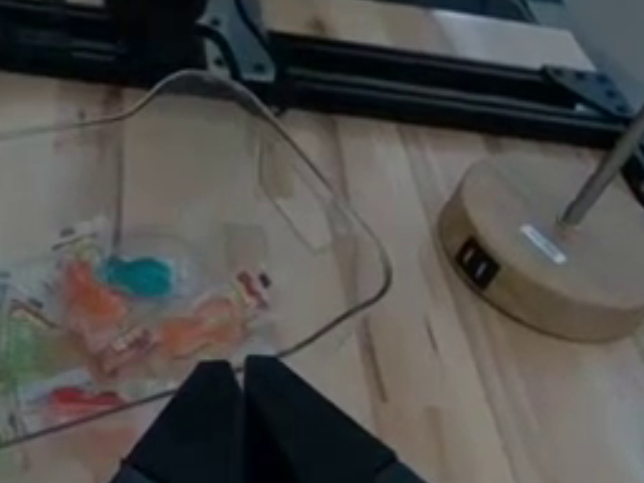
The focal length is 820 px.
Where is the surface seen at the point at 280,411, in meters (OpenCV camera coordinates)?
(-0.005, 0.018, 0.089)

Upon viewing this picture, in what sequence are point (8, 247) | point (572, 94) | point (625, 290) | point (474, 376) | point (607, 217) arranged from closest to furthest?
point (8, 247) < point (474, 376) < point (625, 290) < point (607, 217) < point (572, 94)

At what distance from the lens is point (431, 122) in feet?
2.175

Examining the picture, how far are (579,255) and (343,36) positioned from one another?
296mm

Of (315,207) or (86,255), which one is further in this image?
(315,207)

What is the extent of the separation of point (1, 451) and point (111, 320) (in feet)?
0.322

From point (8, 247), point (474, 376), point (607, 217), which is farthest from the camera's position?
point (607, 217)

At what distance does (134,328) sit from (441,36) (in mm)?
464

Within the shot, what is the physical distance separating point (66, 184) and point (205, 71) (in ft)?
0.505

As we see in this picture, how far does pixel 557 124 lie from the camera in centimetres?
69.2

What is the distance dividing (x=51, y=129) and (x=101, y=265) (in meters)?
0.126

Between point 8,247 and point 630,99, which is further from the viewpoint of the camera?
point 630,99

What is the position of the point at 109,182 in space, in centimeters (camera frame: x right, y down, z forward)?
(-13.6, -3.8, 51.0)

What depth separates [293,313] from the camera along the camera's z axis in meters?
0.481

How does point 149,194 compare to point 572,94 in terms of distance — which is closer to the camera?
point 149,194

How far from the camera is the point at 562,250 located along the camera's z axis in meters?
0.545

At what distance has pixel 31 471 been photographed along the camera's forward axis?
0.358 meters

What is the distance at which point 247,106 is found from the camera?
610 mm

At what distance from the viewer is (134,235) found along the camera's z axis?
48.4 cm

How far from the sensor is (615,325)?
53.4 centimetres

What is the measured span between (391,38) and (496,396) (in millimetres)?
377

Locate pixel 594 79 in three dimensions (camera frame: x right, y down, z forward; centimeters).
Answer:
(22.4, -13.7, 76.4)

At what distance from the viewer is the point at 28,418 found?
376 mm
